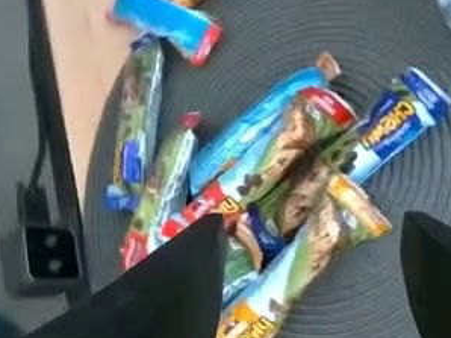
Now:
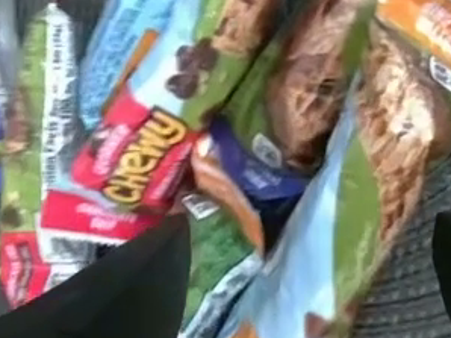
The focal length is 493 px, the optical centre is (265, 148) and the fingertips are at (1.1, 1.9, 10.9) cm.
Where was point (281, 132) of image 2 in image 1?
[280, 221]
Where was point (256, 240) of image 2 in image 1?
[257, 265]
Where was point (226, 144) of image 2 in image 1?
[254, 219]
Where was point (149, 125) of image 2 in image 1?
[223, 202]
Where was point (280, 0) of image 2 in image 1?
[294, 164]
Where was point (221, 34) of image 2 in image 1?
[266, 173]
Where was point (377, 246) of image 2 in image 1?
[305, 278]
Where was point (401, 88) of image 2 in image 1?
[329, 220]
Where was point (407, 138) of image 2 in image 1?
[326, 239]
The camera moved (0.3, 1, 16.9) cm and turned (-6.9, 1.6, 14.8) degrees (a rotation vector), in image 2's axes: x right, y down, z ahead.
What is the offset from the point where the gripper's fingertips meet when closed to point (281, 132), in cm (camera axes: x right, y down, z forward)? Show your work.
In image 1: (280, 221)
Lens distortion: small
Corrected for the turn = (280, 221) rotated by (6.9, -1.6, -14.8) degrees = (277, 157)
Shift in y = 157 − 132 = 25 px
Pixels from centre = 157 − 148 = 9 px
Depth = (focal length × move down − pixels from centre × move ahead) ÷ shift = (493 × 1 − 9 × 16.9) ÷ 25 = (493 − 152.1) ÷ 25 = 340.9 ÷ 25 = 13.6 cm
Right of the camera = (x − centre x) × depth ÷ focal length = (281 − 265) × 13.6 ÷ 493 = 0.4 cm
Down from the camera = (y − centre y) × depth ÷ focal length = (132 − 148) × 13.6 ÷ 493 = -0.4 cm
Offset = (right, down, depth) − fingertips = (0.4, -0.4, 13.6) − (1.1, 1.9, 10.9) = (-0.7, -2.3, 2.7) cm
Is that point where the fingertips would close? no
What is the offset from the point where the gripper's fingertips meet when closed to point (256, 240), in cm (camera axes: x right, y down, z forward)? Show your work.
In image 1: (257, 265)
Lens distortion: small
Corrected for the turn = (257, 265) rotated by (6.9, -1.6, -14.8) degrees = (266, 204)
Shift in y = 204 − 240 = -36 px
Pixels from centre = 204 − 148 = 56 px
Depth = (focal length × move down − pixels from centre × move ahead) ÷ shift = (493 × 1 − 56 × 16.9) ÷ (-36) = (493 − 946.4) ÷ (-36) = -453.4 ÷ (-36) = 12.6 cm
Right of the camera = (x − centre x) × depth ÷ focal length = (256 − 265) × 12.6 ÷ 493 = -0.2 cm
Down from the camera = (y − centre y) × depth ÷ focal length = (240 − 148) × 12.6 ÷ 493 = 2.4 cm
Offset = (right, down, depth) − fingertips = (-0.2, 2.4, 12.6) − (1.1, 1.9, 10.9) = (-1.3, 0.5, 1.7) cm
Is that point where the fingertips would close? maybe
